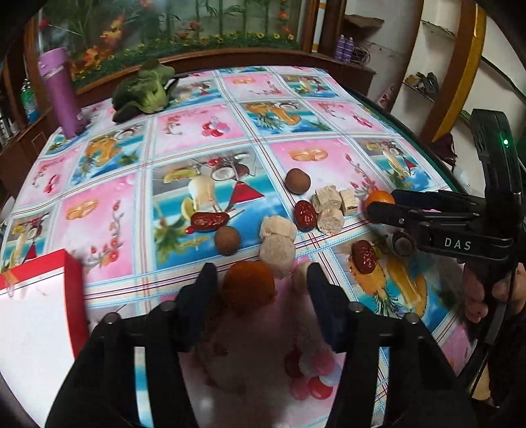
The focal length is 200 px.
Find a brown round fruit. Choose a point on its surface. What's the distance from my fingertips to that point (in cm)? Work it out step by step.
Where the fingertips would meet: pixel (260, 269), depth ~ 13.1 cm
Brown round fruit: pixel (296, 180), depth ~ 18.1 cm
Ahead = object depth - fingertip depth = 18.1 - 13.1 = 5.0 cm
Right of the fingertips ~ 3.3 cm
Down from the fingertips ~ -6.8 cm
Total distance = sqrt(ahead**2 + right**2 + down**2) = sqrt(5.0**2 + 3.3**2 + (-6.8)**2) = 9.1 cm
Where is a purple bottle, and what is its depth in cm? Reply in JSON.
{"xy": [338, 54], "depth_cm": 97.0}
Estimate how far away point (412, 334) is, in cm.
5.1
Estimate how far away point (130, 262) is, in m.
0.138
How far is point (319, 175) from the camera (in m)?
0.213
